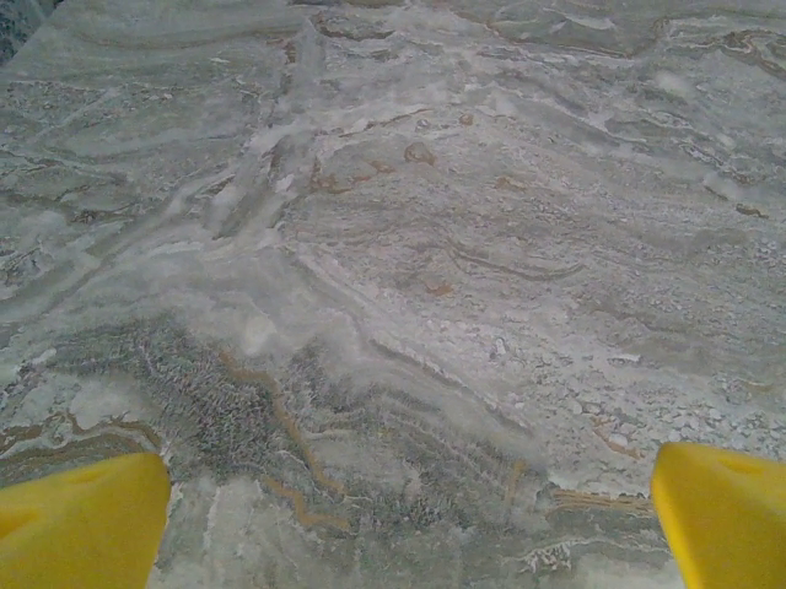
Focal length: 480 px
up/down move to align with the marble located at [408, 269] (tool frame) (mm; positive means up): 2
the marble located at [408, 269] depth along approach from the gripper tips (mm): 99
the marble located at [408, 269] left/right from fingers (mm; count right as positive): 1
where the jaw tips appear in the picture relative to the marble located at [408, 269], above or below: below
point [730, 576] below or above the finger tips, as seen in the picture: below
